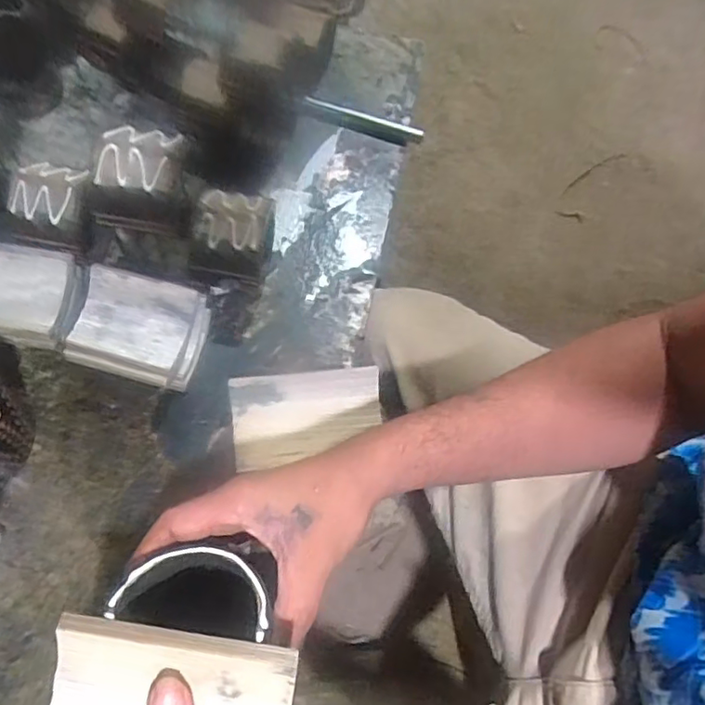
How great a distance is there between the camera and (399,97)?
0.635 meters

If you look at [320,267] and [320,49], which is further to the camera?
[320,49]

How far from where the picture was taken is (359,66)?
2.171ft

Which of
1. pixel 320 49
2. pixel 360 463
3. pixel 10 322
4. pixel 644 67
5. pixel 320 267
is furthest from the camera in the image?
pixel 644 67

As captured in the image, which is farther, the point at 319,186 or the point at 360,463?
the point at 319,186

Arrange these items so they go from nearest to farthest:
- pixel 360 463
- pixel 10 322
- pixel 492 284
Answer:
pixel 360 463, pixel 10 322, pixel 492 284

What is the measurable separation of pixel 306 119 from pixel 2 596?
1.643 feet

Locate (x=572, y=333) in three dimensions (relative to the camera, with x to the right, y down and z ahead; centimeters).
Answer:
(41.1, -2.9, 116.3)

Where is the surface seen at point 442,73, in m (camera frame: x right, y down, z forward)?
(0.163, -0.520, 1.190)

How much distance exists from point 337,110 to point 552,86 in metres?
0.787

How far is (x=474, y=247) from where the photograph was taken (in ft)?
3.702

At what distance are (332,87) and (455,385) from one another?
334 millimetres

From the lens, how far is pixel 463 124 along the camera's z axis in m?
1.192

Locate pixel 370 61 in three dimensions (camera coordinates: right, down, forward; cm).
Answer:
(1.5, -30.6, 66.5)

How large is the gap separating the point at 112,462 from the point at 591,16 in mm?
1289

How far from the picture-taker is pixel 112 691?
0.846 ft

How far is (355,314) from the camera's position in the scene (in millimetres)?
513

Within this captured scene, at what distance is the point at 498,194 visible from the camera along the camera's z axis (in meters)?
1.158

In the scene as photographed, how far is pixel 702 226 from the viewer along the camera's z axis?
117.6cm

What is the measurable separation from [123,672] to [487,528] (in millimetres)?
346

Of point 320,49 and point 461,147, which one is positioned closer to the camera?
point 320,49

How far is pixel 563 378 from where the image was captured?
379 millimetres

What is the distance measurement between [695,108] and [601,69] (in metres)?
0.187
